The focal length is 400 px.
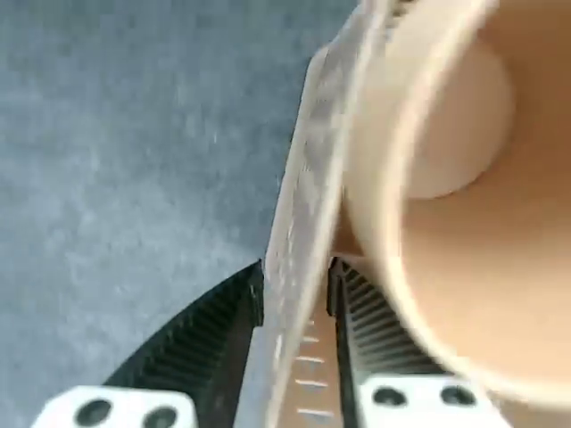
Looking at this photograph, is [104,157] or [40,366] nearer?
[104,157]

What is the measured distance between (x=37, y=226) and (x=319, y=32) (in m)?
0.192

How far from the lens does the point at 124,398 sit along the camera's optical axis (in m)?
0.074

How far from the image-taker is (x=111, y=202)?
231 millimetres

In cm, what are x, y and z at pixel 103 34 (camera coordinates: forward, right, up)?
(20.7, -9.3, 9.3)

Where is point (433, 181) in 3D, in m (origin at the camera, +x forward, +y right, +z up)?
(0.226, 0.083, 0.019)

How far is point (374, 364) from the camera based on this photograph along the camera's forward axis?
0.282 feet

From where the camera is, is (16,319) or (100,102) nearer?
(100,102)

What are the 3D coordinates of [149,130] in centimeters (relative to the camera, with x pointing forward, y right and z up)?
(22.0, -7.4, 4.6)

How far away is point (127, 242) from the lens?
0.237 meters

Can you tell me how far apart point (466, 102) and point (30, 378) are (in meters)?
0.312

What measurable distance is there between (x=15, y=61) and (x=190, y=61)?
92mm

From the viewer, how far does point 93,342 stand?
0.253 m

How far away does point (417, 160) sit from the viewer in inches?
8.81

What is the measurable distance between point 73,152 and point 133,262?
7.0cm

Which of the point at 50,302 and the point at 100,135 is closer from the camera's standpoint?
the point at 100,135

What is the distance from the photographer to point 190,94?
0.215 metres

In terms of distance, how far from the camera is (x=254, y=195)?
230 mm

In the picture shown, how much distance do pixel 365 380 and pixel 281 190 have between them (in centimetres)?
15.6

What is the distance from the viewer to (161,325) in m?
0.250

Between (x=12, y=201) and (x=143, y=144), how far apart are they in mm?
84
